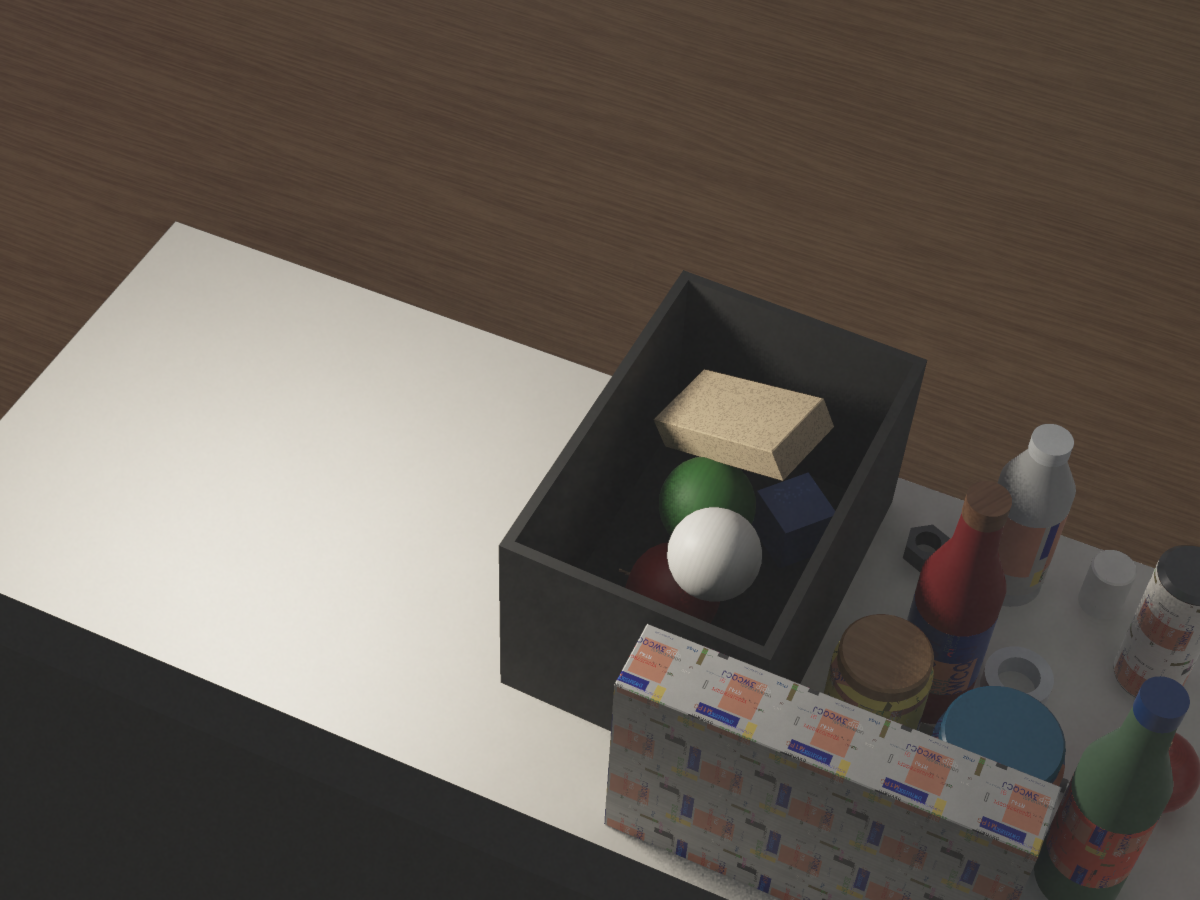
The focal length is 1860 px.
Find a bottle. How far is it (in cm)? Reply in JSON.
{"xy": [962, 596], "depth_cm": 126.4}
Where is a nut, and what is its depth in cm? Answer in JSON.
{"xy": [923, 538], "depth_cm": 147.9}
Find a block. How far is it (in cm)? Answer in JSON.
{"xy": [791, 519], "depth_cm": 143.5}
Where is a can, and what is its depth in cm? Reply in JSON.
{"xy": [1164, 623], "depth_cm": 132.3}
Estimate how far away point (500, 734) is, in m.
1.360
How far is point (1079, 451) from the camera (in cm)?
280.5
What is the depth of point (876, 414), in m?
1.437
